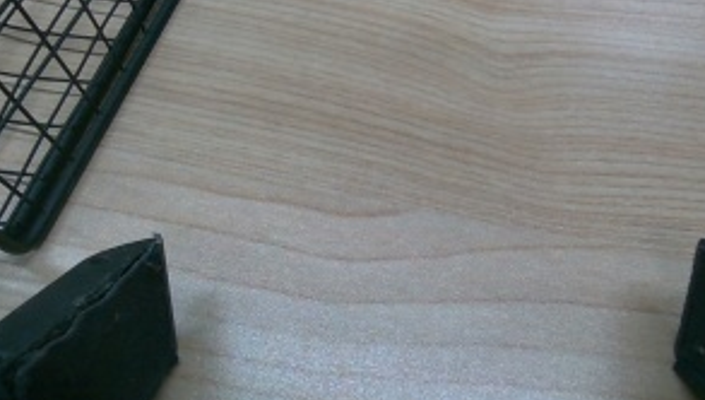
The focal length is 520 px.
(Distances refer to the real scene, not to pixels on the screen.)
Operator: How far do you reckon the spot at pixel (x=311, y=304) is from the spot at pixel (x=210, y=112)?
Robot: About 5.3 centimeters.
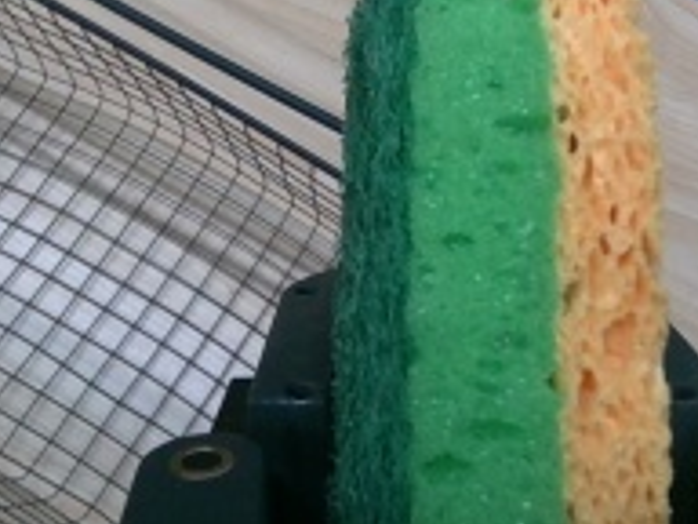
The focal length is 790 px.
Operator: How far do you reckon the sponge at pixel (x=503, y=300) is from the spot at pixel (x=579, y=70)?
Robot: About 2.0 centimeters.
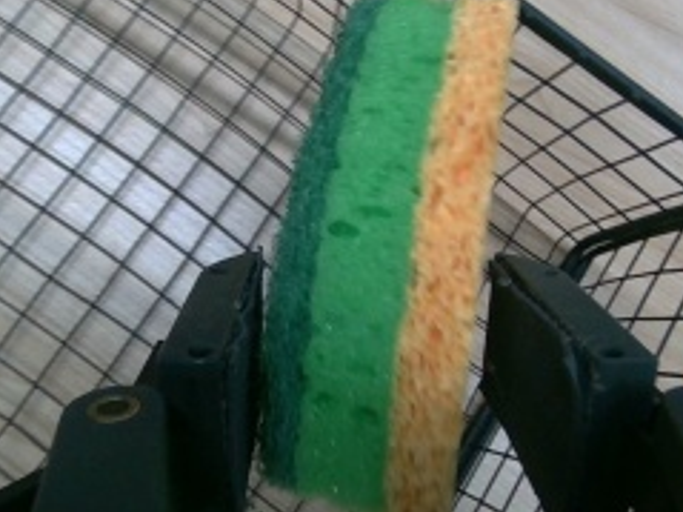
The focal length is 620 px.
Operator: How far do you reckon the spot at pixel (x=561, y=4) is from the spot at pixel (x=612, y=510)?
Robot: About 18.1 centimeters.
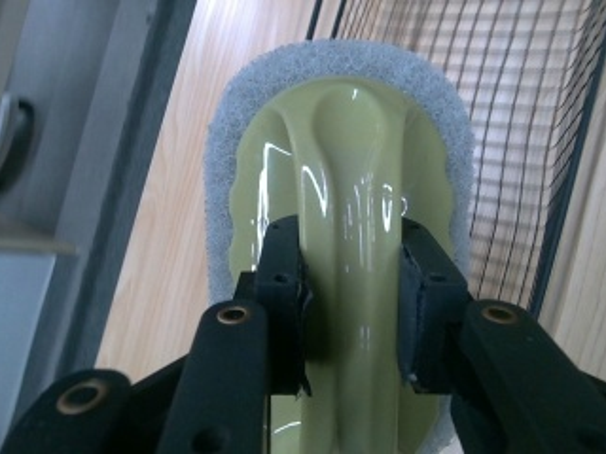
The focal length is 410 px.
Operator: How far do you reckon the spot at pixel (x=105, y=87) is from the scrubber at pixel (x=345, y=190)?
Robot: About 162.1 centimeters.
